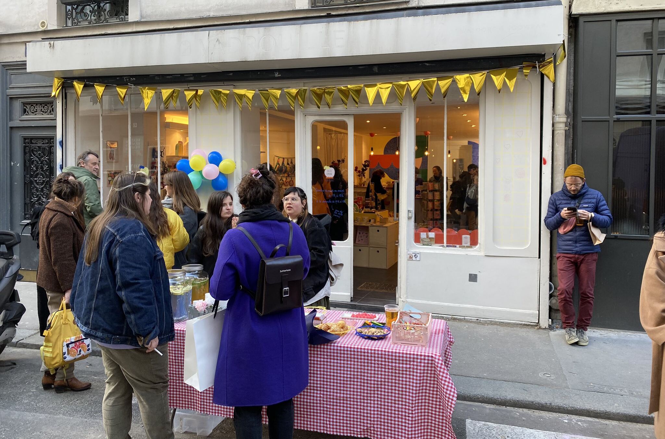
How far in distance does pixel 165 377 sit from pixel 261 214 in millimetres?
1288

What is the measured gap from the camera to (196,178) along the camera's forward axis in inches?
304

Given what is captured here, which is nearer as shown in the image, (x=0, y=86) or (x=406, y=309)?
(x=406, y=309)

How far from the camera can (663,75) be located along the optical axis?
624 cm

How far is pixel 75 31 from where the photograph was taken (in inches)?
337

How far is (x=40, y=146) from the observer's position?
29.8ft

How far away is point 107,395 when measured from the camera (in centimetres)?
332

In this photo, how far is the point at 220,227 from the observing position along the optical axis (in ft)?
17.2

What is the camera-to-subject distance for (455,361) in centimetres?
546

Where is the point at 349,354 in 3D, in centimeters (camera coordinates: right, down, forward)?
(11, 91, 341)

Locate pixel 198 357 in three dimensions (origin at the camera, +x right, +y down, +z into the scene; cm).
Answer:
(-79, 81, 296)

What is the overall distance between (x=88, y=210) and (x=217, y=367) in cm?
393

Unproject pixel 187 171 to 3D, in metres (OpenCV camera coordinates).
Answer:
(-2.26, -0.74, 7.84)

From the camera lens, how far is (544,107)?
254 inches

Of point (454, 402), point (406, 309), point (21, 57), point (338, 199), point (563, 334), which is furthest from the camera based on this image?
point (21, 57)

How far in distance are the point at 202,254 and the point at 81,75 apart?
4.89m

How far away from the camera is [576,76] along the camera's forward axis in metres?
6.44

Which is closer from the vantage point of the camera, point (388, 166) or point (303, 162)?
point (303, 162)

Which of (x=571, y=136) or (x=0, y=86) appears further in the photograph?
(x=0, y=86)

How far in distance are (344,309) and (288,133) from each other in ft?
9.19

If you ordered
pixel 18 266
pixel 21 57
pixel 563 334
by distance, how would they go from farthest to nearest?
pixel 21 57 > pixel 563 334 > pixel 18 266

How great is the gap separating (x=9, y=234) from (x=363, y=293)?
4.83 m

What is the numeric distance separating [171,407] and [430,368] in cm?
200
